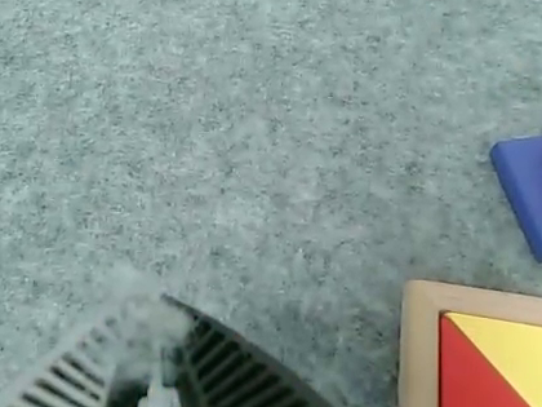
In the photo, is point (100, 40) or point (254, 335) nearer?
point (254, 335)

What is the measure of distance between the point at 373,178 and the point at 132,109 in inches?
3.59

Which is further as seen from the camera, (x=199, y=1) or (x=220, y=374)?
(x=199, y=1)

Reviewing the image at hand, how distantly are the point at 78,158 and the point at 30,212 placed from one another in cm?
2.6

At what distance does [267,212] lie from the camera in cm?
20.2

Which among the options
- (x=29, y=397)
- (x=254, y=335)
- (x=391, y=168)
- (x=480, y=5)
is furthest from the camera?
(x=480, y=5)

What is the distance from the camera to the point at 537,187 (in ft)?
0.703

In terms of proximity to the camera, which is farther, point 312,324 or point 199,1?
point 199,1

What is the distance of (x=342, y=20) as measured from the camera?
0.251 metres

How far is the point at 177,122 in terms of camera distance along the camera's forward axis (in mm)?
214

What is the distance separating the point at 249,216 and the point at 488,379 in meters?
0.087

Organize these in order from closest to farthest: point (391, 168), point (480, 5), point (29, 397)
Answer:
point (29, 397), point (391, 168), point (480, 5)

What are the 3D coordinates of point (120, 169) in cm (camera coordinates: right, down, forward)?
(-5.2, -1.2, 20.1)

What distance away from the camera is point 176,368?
4.19 inches

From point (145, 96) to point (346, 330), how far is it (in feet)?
0.364

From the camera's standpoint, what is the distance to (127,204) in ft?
0.641

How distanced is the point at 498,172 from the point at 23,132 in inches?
6.70

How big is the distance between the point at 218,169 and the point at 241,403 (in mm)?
122

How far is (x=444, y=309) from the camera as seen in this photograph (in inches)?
7.33

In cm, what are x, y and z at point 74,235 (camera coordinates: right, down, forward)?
(-6.5, 1.1, 18.7)

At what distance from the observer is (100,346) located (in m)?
0.102

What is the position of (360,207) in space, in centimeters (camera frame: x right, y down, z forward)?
(3.1, 0.1, 20.9)

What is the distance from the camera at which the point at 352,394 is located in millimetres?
178
